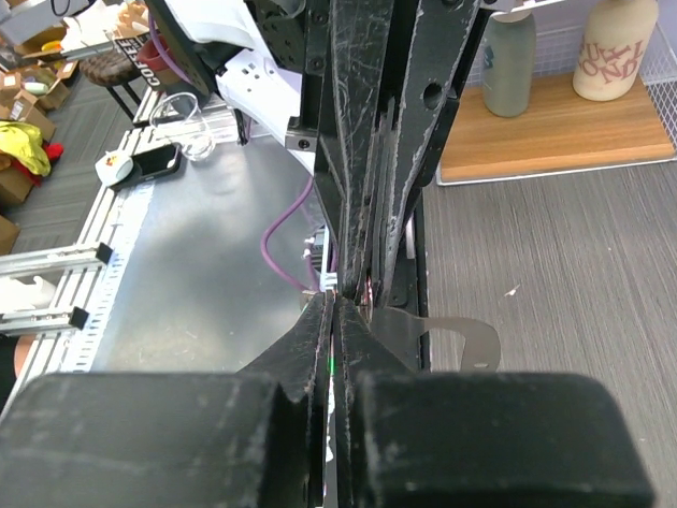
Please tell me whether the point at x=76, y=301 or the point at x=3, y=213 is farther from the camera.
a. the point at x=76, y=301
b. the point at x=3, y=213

b

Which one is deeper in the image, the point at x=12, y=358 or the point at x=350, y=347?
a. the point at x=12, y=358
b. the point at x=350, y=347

a

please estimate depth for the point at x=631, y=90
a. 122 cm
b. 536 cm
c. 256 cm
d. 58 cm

d

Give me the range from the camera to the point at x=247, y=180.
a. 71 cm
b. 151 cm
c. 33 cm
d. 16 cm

a

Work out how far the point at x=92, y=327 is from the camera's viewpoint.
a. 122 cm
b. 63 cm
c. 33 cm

b

